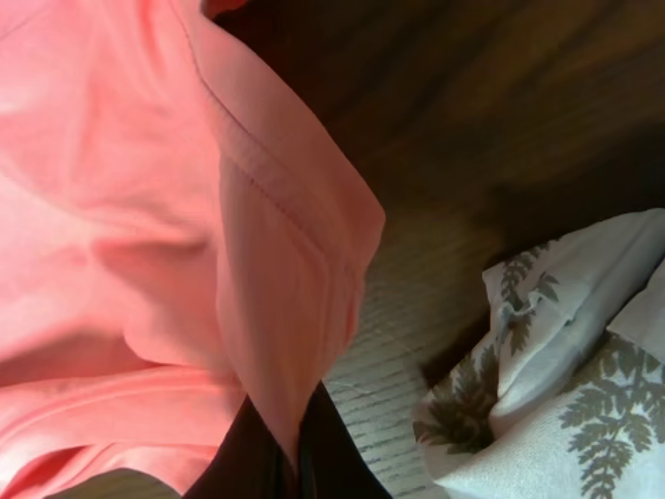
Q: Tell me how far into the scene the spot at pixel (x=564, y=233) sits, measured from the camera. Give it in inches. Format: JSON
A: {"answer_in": 6.8}
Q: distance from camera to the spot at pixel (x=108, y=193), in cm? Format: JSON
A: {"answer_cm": 18.8}
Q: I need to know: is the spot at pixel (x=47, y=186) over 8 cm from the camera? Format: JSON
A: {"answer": true}
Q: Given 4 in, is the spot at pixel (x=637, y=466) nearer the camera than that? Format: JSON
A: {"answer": false}
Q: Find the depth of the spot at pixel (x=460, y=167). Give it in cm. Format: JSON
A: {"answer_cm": 17.6}
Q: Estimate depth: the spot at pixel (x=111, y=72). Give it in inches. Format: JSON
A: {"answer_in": 7.1}
